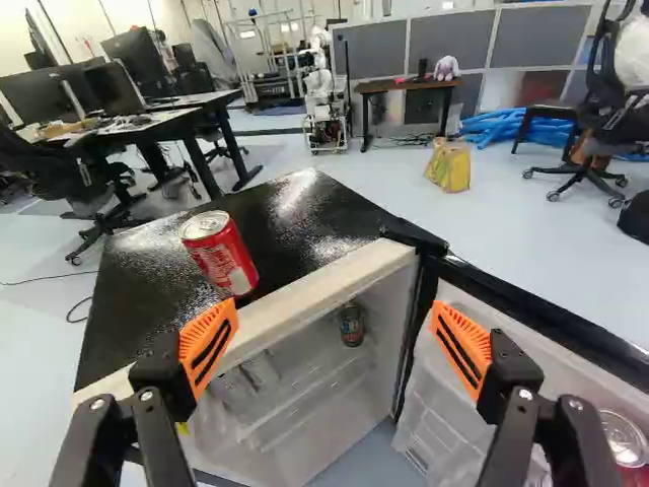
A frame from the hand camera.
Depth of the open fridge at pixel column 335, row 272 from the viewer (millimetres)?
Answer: 334
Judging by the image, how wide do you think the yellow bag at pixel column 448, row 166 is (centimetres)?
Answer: 35.4
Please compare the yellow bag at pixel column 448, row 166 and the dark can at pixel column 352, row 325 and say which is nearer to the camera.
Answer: dark can
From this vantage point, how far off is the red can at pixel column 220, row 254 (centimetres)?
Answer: 26.7
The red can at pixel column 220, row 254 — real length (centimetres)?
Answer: 11.2
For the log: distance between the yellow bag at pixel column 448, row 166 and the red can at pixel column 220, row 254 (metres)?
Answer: 2.086
